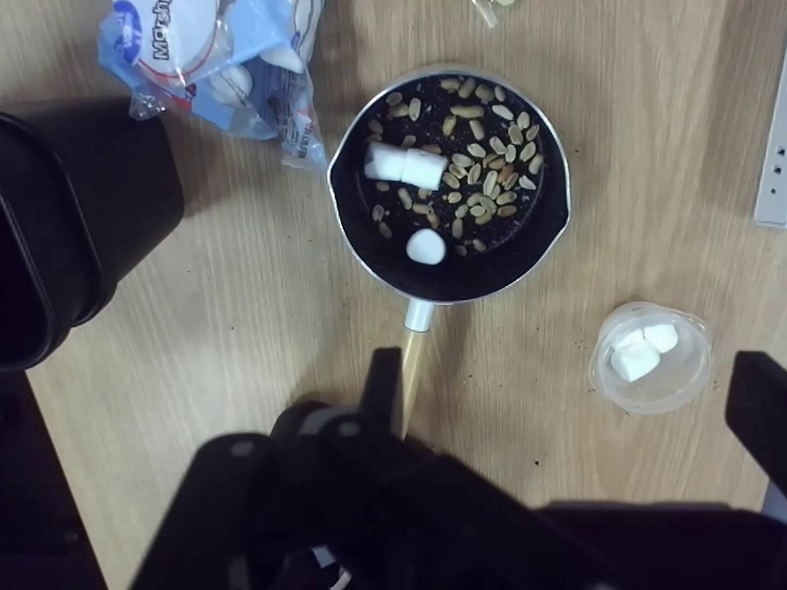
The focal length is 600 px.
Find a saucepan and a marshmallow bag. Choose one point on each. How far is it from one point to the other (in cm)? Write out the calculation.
Saucepan: pixel (448, 111), depth ≈ 46.1 cm
Marshmallow bag: pixel (208, 58), depth ≈ 36.9 cm
Gap in the image plane ≈ 14.6 cm
Depth gap = 46.1 - 36.9 = 9.2 cm
Total distance = sqrt(gap in the image plane^2 + depth gap^2) = sqrt(14.6^2 + 9.2^2) = 17.3 cm
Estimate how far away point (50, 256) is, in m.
0.31
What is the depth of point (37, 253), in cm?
29.9
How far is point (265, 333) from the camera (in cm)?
55.2
